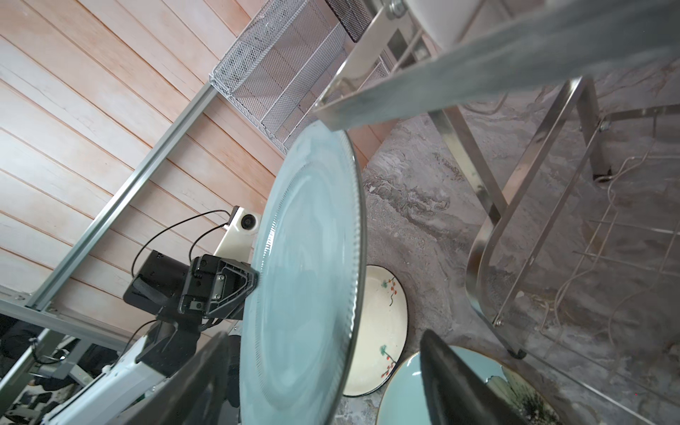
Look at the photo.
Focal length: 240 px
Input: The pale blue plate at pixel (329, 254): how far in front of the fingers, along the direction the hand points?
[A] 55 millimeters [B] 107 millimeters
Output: [A]
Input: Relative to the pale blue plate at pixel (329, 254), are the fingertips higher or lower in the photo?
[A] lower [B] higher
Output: [A]
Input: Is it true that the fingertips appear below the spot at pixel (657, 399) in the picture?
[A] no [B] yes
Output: [A]
